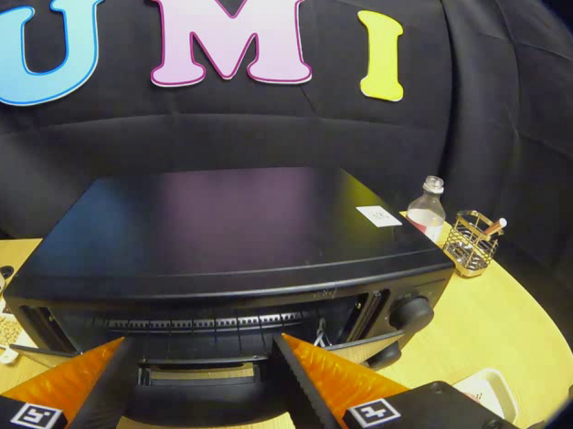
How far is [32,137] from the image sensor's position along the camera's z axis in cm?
47.3

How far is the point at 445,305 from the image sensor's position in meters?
0.411

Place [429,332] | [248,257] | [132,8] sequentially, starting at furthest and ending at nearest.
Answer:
1. [132,8]
2. [429,332]
3. [248,257]

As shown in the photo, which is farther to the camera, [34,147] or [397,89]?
[397,89]

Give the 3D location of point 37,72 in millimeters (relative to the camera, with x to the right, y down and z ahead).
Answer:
(-505, -376, 408)

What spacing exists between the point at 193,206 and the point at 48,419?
0.732 feet

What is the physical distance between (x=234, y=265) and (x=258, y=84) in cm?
57.7

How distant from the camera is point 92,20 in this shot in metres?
0.407

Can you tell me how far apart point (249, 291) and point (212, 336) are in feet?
0.570

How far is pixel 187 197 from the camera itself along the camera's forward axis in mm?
268

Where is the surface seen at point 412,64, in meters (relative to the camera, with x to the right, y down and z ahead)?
(0.416, -0.499, 0.732)

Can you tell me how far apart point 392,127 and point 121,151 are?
72.5 centimetres

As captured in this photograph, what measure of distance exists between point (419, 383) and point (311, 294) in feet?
0.862

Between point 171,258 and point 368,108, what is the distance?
739 mm

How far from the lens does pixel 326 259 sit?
0.644 ft

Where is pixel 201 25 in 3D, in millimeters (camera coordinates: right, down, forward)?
(-145, -475, 507)

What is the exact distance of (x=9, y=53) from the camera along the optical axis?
13.68 inches

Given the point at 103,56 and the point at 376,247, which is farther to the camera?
the point at 103,56

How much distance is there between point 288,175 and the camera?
0.340 meters

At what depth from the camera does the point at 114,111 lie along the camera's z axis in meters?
0.532

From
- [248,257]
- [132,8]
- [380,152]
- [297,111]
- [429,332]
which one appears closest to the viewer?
[248,257]

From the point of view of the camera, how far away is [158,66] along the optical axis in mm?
522

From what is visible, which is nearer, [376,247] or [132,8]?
[376,247]
